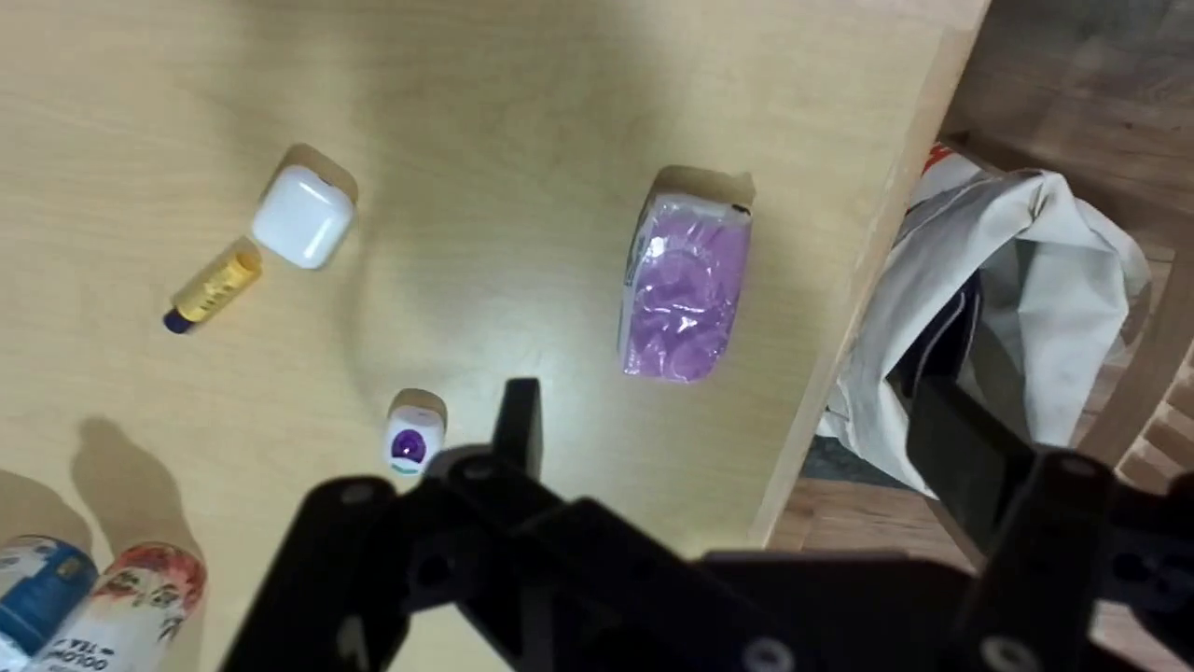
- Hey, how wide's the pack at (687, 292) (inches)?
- approximately 2.6 inches
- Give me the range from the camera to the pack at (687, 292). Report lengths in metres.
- approximately 0.396 metres
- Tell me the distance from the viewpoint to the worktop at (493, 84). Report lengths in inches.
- approximately 14.5 inches
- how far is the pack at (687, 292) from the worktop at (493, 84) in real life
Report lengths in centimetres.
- approximately 15.7 centimetres
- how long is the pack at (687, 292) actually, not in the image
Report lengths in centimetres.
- approximately 11.4 centimetres
